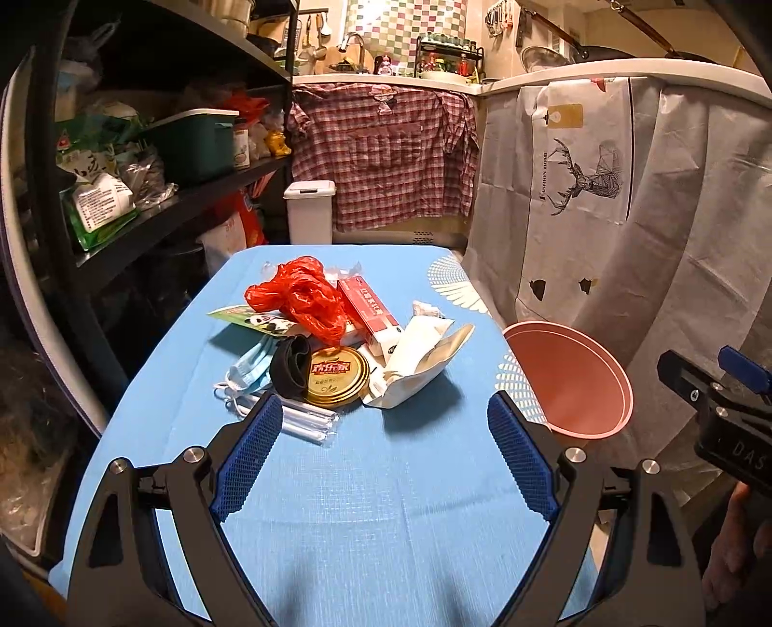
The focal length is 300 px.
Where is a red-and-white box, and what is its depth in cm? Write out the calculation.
Pixel: (381, 329)
Endpoints: (357, 325), (385, 307)
Apparent size = sqrt((385 - 357)^2 + (325 - 307)^2) = 33 px
True size ≈ 3.8 cm
Distance from the camera = focal length * true size / apparent size = 300 * 3.8 / 33 = 34.5 cm
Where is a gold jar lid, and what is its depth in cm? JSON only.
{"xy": [338, 373], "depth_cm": 29.0}
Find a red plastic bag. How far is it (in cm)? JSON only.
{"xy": [298, 290], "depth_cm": 33.0}
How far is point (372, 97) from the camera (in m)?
0.996
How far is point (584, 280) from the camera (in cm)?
55.8
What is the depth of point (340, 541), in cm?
16.7
